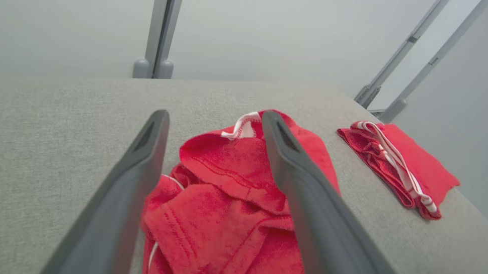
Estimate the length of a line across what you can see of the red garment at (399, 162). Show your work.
Actual size ≈ 17.0 cm
Opposite edges: (357, 121), (440, 202)
Apparent size = √((440 − 357)² + (202 − 121)²) = 116 px
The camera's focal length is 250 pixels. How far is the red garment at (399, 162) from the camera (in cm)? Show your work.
Distance = focal length × actual size / apparent size = 250 × 17.0 / 116 = 36.6 cm
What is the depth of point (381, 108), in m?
1.24
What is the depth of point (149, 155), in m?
0.08
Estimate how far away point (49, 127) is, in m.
0.26
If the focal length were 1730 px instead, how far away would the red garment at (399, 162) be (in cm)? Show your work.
Distance = focal length × actual size / apparent size = 1730 × 17.0 / 116 = 253.5 cm
